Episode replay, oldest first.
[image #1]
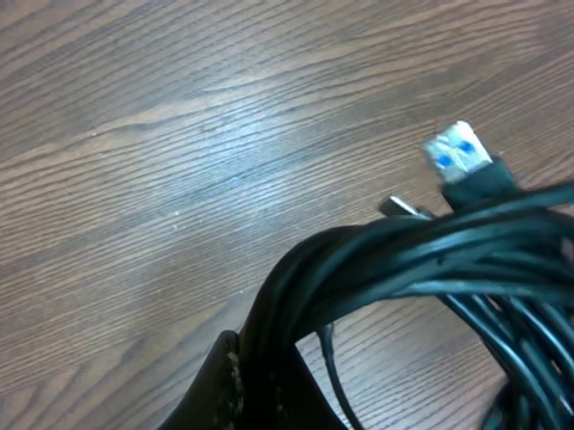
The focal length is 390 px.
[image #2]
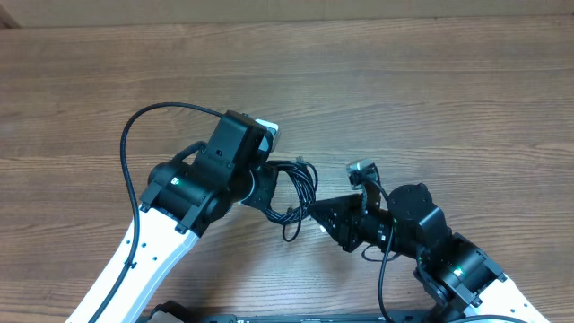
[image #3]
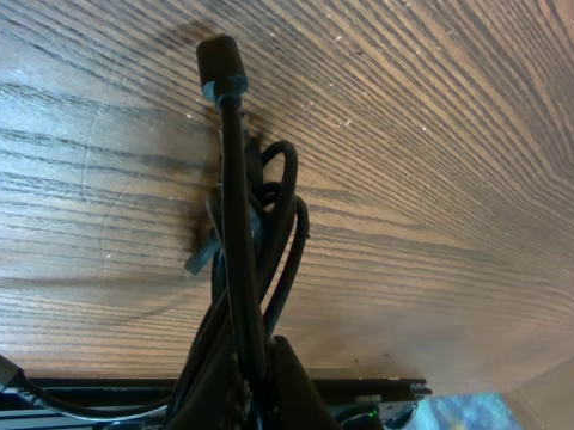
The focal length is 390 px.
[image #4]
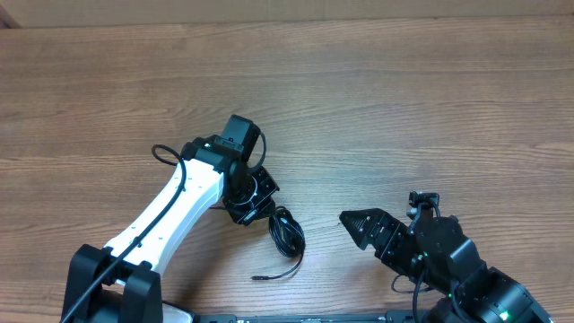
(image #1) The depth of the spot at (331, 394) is 322 millimetres.
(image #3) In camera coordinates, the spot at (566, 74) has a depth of 193 millimetres.
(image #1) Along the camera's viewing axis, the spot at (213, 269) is 305 millimetres out.
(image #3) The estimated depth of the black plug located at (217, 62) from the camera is 107 millimetres.
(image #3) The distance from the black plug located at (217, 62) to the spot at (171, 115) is 41 millimetres.
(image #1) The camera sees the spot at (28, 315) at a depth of 277 millimetres.
